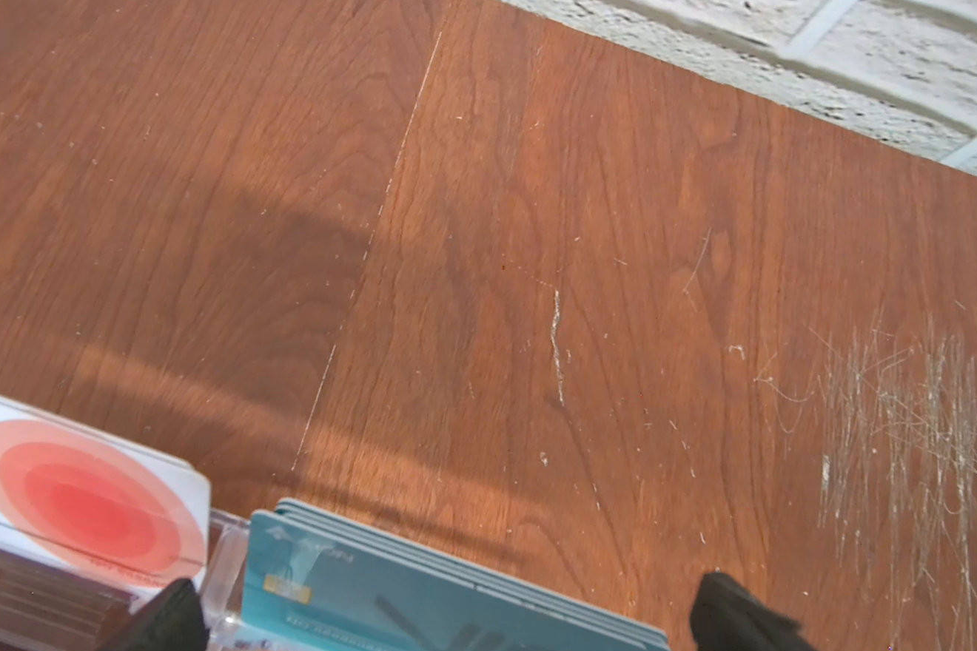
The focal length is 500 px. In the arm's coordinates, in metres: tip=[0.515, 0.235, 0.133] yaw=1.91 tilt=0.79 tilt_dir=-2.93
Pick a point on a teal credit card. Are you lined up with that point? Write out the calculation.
Teal credit card: at (435, 631)
Spot straight below the gripper: (437, 598)
Gap right in the picture: about 0.001 m
Gap up in the picture: about -0.009 m
Picture right, in the arm's axes = (cos(yaw), sin(yaw)) = (cos(1.91), sin(1.91)) = (-0.333, 0.943)
Picture up, in the arm's axes = (-sin(yaw), cos(yaw)) = (-0.943, -0.333)
Move = gap right * picture right + gap up * picture up = 0.001 * (-0.333, 0.943) + (-0.009) * (-0.943, -0.333) = (0.008, 0.004) m
Goal = tip + move = (0.515, 0.235) + (0.008, 0.004) = (0.523, 0.239) m
Distance to move = sqrt(0.008^2 + 0.004^2) = 0.009 m
Lined up (within 0.02 m)? 0.009 < 0.02, so yes
